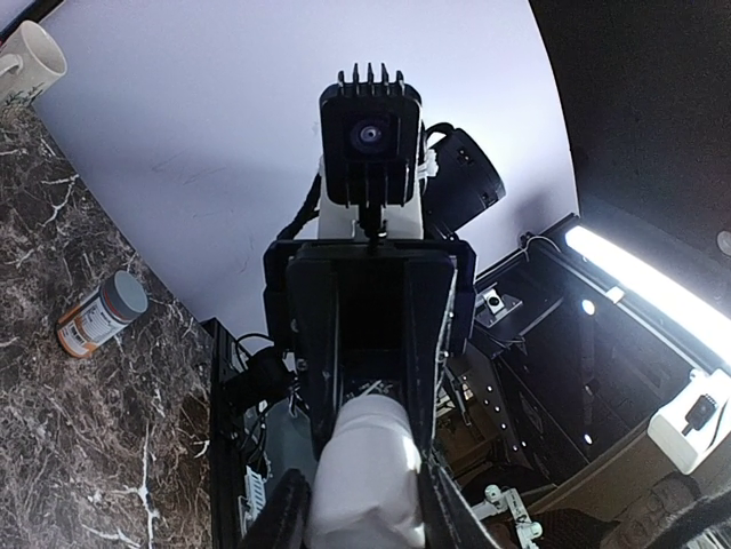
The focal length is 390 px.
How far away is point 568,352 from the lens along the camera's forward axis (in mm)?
4105

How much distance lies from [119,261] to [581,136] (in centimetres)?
315.5

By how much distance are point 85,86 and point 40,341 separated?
487 mm

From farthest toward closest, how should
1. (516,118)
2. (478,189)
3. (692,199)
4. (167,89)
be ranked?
1. (692,199)
2. (516,118)
3. (167,89)
4. (478,189)

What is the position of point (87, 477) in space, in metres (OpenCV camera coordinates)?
(-0.255, 0.191, 0.278)

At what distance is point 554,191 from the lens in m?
0.888

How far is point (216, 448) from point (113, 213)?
47.4 cm

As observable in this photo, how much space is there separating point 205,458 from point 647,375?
13.397 ft

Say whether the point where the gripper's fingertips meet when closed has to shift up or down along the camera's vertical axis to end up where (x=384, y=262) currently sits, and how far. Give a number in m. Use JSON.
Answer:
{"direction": "up", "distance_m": 0.060}

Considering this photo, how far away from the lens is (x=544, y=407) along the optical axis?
4929mm

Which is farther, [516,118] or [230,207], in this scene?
[516,118]

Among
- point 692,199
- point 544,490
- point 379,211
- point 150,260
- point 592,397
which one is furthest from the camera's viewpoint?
point 592,397

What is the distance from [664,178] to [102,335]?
9.393 feet

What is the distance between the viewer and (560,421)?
178.99 inches

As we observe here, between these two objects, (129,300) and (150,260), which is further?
(150,260)

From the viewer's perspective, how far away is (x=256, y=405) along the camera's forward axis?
638mm

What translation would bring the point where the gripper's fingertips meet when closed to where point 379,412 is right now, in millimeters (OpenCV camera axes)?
(5, -13, 20)

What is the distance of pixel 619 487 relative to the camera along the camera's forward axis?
1881 mm

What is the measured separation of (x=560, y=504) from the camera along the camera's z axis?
2005mm

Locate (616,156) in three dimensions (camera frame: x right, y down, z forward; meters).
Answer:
(1.883, -0.866, 2.315)

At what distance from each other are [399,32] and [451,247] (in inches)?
24.77

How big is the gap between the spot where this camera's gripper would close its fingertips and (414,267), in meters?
0.092

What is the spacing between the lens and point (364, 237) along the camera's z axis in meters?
0.188

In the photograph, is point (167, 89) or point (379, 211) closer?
point (379, 211)

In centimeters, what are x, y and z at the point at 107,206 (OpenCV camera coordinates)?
(-47.4, -13.3, 64.0)

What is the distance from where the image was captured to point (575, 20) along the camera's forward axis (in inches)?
81.06

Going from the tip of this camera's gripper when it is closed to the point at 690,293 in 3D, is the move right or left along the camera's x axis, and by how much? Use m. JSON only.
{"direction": "right", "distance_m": 0.581}
